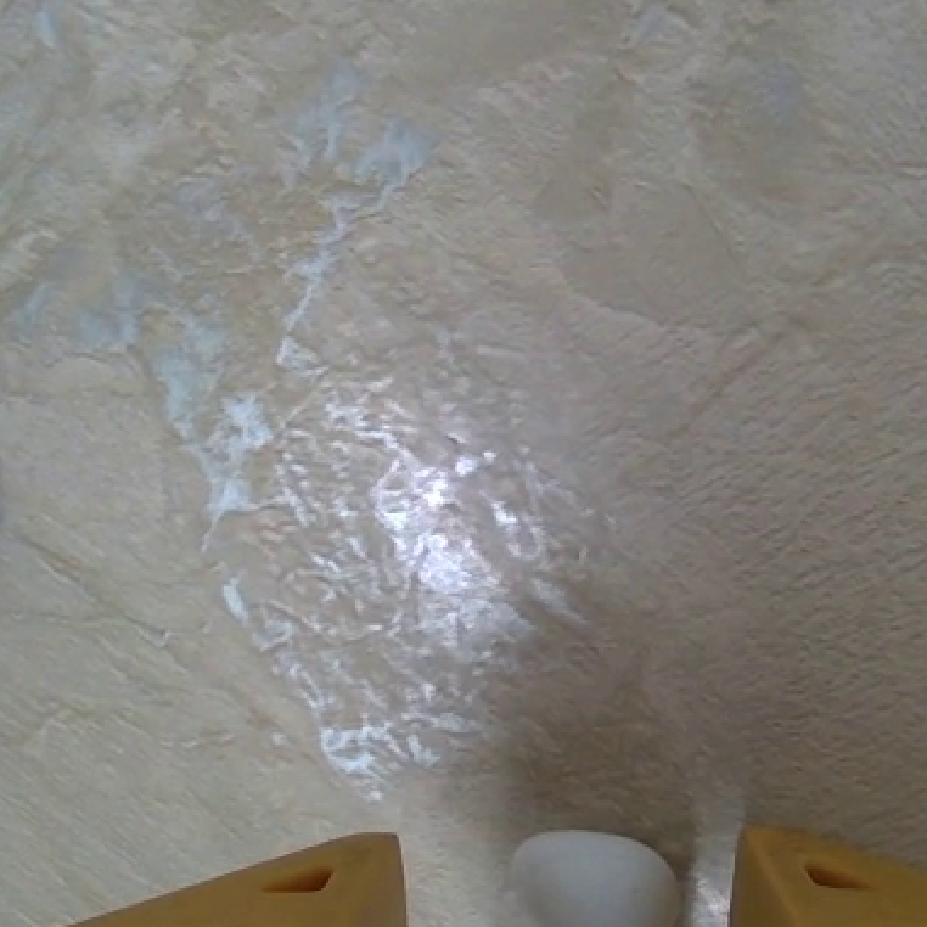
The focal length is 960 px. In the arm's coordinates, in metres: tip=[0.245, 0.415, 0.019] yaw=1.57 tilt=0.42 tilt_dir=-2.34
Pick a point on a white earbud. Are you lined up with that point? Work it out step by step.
White earbud: at (597, 925)
Spot straight below the gripper: (570, 874)
Error right in the image ≈ 0.004 m
Error up in the image ≈ -0.002 m
Image right, in the arm's axes = (cos(yaw), sin(yaw)) = (cos(1.57), sin(1.57)) = (0.001, 1.000)
Image up, in the arm's axes = (-sin(yaw), cos(yaw)) = (-1.000, 0.001)
Move = error right × image right + error up × image up = 0.004 × (0.001, 1.000) + (-0.002) × (-1.000, 0.001) = (0.002, 0.004) m
Target = tip + move = (0.245, 0.415) + (0.002, 0.004) = (0.247, 0.419) m
Distance to move = √(0.002² + 0.004²) = 0.004 m
Lined up (within 0.02 m)? 0.004 < 0.02, so yes
